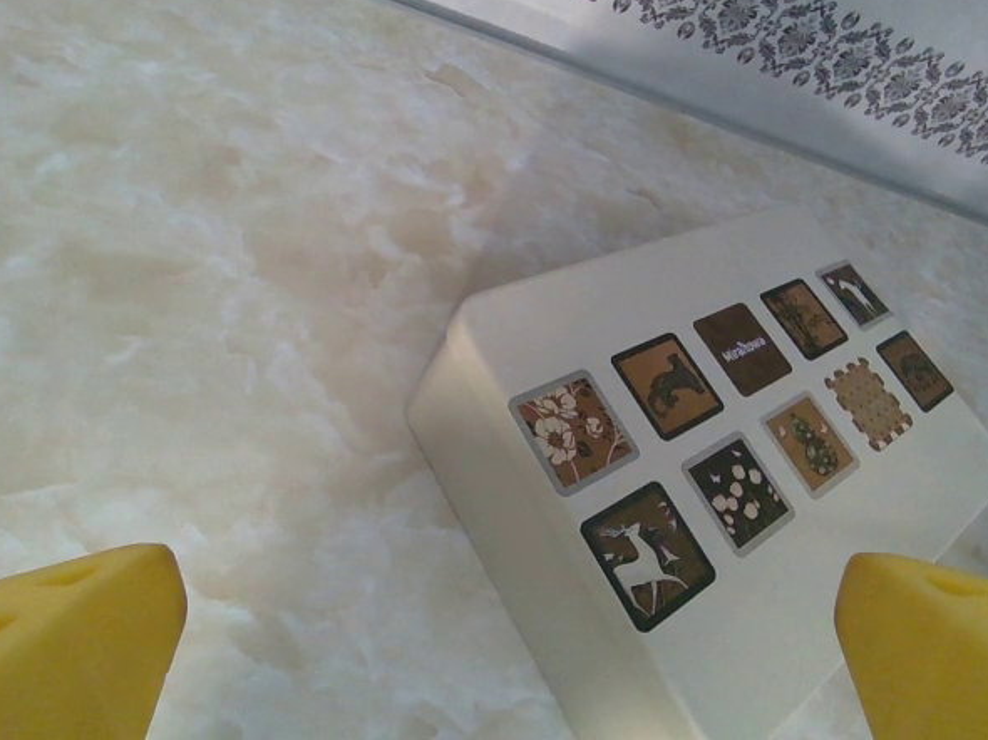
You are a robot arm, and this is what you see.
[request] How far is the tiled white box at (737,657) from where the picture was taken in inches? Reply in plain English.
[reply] Depth: 8.4 inches.
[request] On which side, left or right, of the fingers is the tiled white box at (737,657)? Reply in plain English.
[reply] For the tiled white box at (737,657), it's right.
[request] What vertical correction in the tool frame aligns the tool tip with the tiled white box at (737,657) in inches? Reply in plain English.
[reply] 4.5 inches down in the wrist view.
